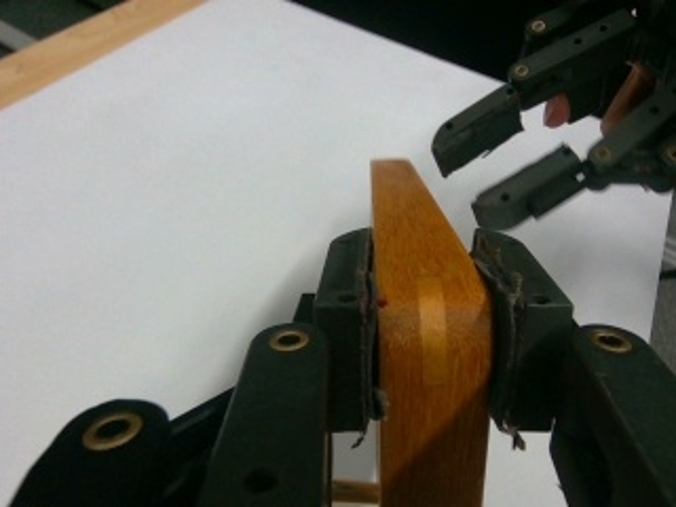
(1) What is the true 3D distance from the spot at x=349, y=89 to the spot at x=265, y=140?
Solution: Approx. 0.105 m.
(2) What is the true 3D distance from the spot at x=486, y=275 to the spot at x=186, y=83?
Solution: Approx. 0.400 m.
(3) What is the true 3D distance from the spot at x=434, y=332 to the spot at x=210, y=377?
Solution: Approx. 0.210 m.
